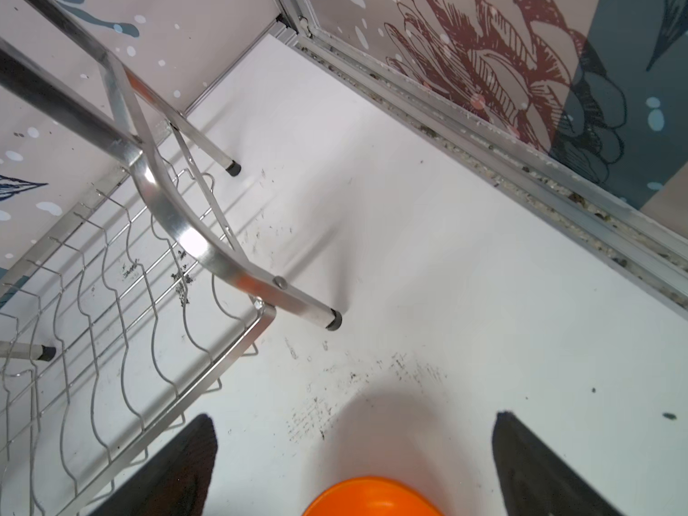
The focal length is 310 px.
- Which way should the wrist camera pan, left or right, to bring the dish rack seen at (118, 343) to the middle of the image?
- left
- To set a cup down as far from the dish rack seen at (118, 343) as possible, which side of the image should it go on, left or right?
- right
